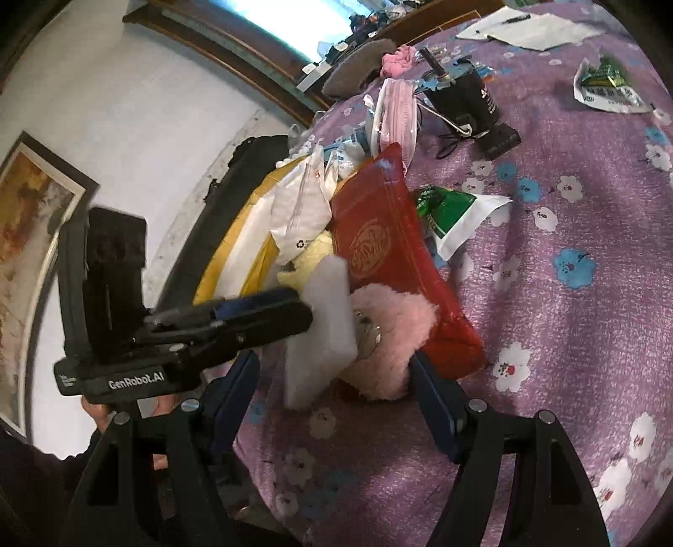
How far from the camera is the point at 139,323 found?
138 mm

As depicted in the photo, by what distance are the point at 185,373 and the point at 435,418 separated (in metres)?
0.097

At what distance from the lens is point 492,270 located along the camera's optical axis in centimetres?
11.8

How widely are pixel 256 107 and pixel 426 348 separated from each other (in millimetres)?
2060

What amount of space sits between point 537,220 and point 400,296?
0.296ft

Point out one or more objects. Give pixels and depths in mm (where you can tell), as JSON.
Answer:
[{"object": "green wrapper", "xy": [450, 210], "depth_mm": 130}, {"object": "foam", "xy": [324, 328], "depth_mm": 125}, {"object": "black gadget", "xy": [467, 100], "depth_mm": 150}, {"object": "pink fluff", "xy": [390, 336], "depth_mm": 111}, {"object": "red pouch", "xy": [390, 261], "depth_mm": 141}, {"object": "purple cloth", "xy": [567, 336]}]

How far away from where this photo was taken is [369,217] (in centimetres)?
16.8

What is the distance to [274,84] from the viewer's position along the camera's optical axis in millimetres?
1339

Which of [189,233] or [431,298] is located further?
[189,233]

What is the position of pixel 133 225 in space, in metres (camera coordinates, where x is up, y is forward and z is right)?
(0.043, 0.141, -0.143)

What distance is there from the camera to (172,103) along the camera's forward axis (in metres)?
1.163

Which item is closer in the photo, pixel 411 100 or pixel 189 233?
pixel 411 100

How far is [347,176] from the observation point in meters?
0.279

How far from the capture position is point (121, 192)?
107.7 centimetres

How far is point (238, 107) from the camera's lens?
1.457 m

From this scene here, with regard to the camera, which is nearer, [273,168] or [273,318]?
[273,318]

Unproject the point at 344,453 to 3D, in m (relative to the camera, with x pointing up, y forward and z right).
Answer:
(-0.093, 0.122, 0.006)

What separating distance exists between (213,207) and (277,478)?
1.426 metres
